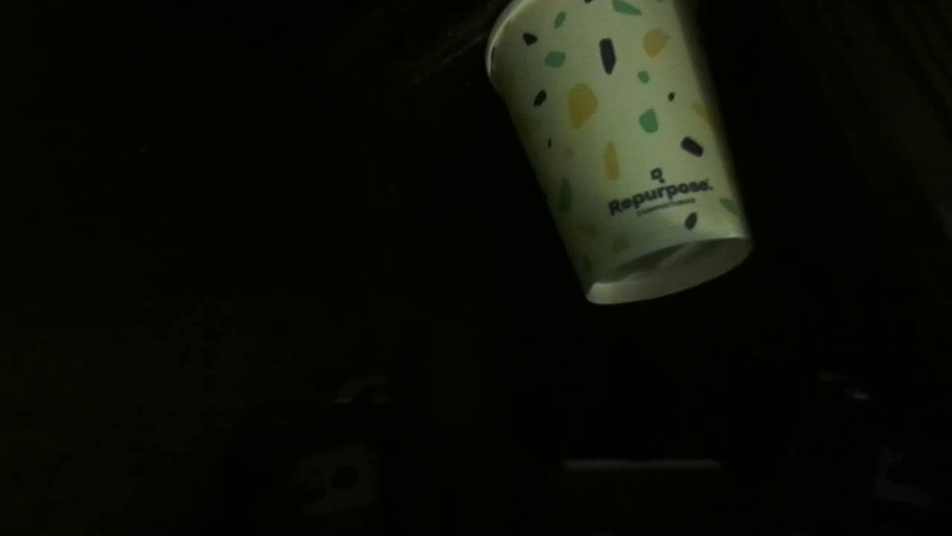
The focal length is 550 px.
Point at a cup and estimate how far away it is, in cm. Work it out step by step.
Position in the image: (624, 149)
Opposite edges: (532, 168), (710, 106)
Size in the image = sqrt((710 - 532)**2 + (168 - 106)**2) = 188 px
Physical size ~ 6.7 cm
Distance from the camera = focal length * physical size / size in the image = 550 * 6.7 / 188 = 19.6 cm
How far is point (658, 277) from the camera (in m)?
0.214
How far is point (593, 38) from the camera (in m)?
0.198
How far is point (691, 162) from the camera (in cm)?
18.1
